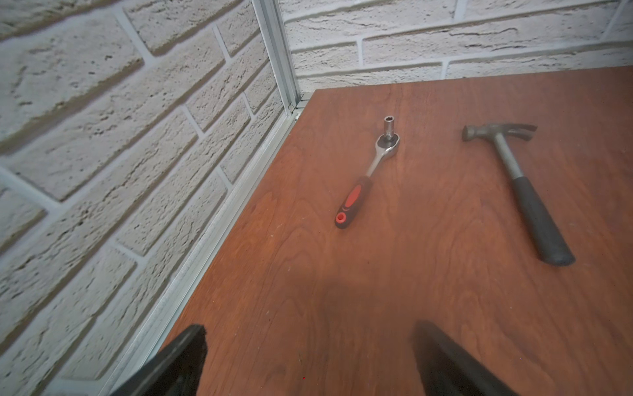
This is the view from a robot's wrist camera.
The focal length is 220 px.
**Tell me the distance from the viewpoint to the hammer at pixel (520,191). [cm]**
approx. 20.7cm

**please estimate depth for the spot at pixel (344,187)
[cm]**
approx. 27.8cm

